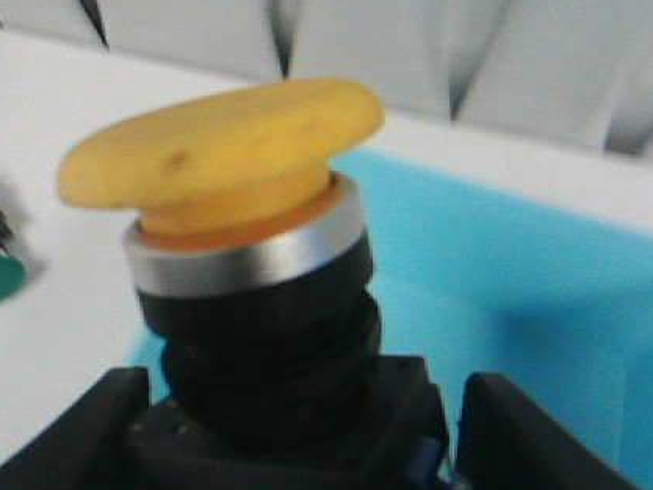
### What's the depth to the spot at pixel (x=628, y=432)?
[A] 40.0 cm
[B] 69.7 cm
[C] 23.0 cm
[A] 40.0 cm

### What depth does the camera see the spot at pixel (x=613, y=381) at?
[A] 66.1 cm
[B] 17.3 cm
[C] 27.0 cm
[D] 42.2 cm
[D] 42.2 cm

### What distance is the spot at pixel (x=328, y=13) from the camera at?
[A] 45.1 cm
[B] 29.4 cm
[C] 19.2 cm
[A] 45.1 cm

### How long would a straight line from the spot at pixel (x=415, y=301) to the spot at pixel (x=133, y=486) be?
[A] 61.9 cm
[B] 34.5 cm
[B] 34.5 cm

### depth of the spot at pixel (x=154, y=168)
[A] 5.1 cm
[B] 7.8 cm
[B] 7.8 cm

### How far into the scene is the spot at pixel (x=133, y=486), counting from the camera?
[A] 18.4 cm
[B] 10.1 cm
[B] 10.1 cm

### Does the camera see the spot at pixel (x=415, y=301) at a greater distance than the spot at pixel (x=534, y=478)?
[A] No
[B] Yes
[B] Yes

